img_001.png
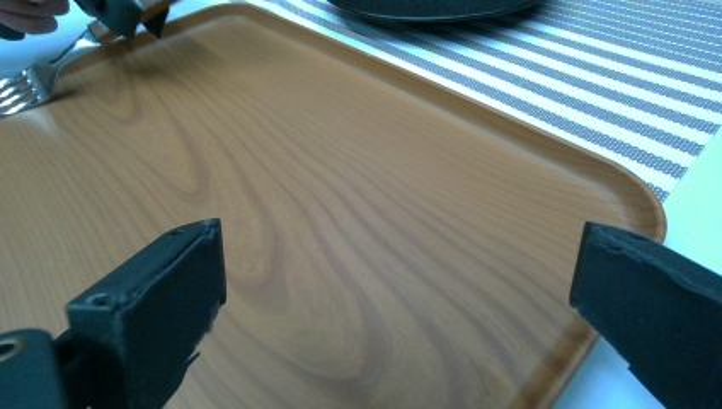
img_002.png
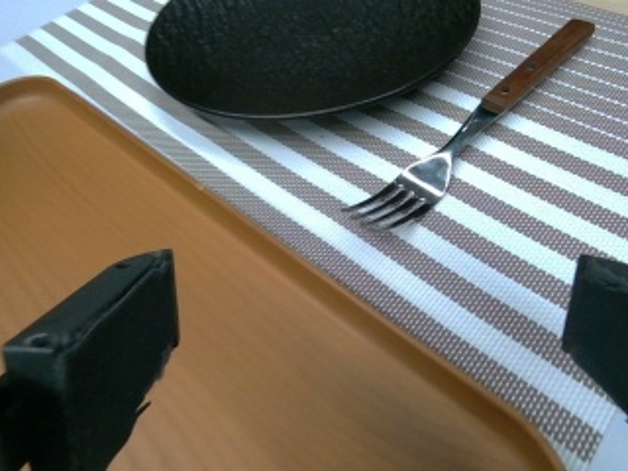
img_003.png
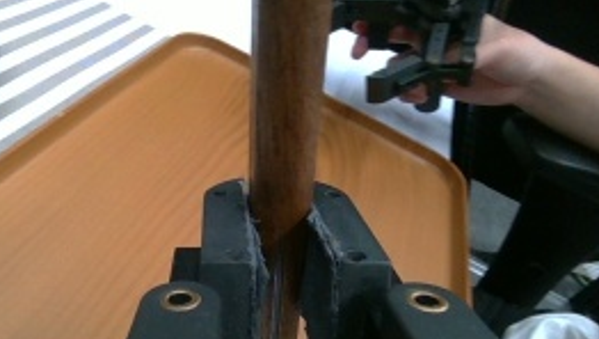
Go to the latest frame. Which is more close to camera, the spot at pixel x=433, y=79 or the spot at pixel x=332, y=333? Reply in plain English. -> Between the spot at pixel x=433, y=79 and the spot at pixel x=332, y=333, the one closer to the camera is the spot at pixel x=332, y=333.
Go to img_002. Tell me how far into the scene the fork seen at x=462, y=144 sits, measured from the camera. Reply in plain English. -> The distance between the lens and the fork seen at x=462, y=144 is 8.3 inches.
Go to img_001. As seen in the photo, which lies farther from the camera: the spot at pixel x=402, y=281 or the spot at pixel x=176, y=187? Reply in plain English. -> Between the spot at pixel x=402, y=281 and the spot at pixel x=176, y=187, the one lying at greater depth is the spot at pixel x=176, y=187.
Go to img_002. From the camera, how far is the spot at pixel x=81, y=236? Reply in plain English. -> The depth of the spot at pixel x=81, y=236 is 8.3 inches.
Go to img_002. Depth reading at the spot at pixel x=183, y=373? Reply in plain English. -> Measured from the camera, the spot at pixel x=183, y=373 is 6.4 inches away.
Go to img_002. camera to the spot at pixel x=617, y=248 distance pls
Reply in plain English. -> Looking through the camera, the spot at pixel x=617, y=248 is about 6.7 inches away.
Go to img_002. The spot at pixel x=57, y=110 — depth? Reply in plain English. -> The distance between the lens and the spot at pixel x=57, y=110 is 10.7 inches.
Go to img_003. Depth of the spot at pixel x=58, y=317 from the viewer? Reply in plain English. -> From where the picture was taken, the spot at pixel x=58, y=317 is about 7.7 inches away.
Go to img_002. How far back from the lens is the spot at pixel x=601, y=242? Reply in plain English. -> From where the picture was taken, the spot at pixel x=601, y=242 is about 6.8 inches away.
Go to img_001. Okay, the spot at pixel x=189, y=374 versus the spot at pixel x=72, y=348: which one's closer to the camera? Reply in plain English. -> Of the spot at pixel x=189, y=374 and the spot at pixel x=72, y=348, the lower depth value goes to the spot at pixel x=72, y=348.
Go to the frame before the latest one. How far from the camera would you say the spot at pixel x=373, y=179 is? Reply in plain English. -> The range from the camera to the spot at pixel x=373, y=179 is 8.2 inches.
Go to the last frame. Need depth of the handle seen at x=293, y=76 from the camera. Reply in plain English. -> The camera is separated from the handle seen at x=293, y=76 by 3.2 inches.
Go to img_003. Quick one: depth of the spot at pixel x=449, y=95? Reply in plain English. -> The camera is separated from the spot at pixel x=449, y=95 by 18.6 inches.
